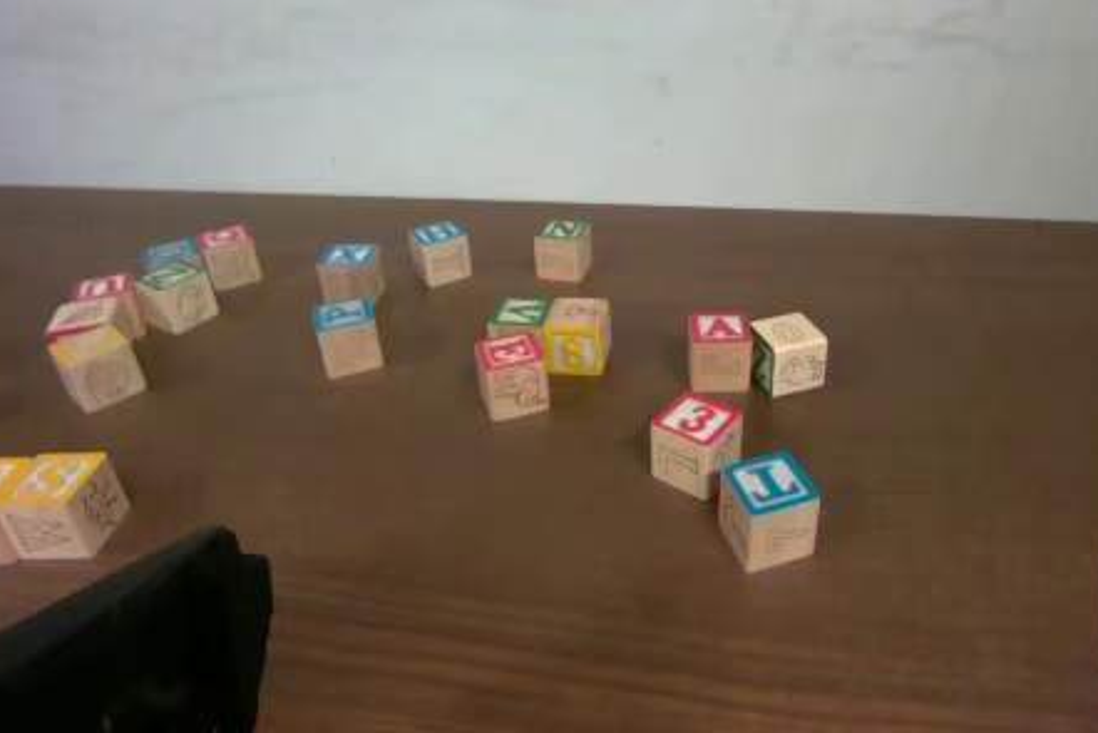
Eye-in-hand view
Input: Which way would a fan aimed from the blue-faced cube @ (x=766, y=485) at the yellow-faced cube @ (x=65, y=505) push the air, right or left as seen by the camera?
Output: left
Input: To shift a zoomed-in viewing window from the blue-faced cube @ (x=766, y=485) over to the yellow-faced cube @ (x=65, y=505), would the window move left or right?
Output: left
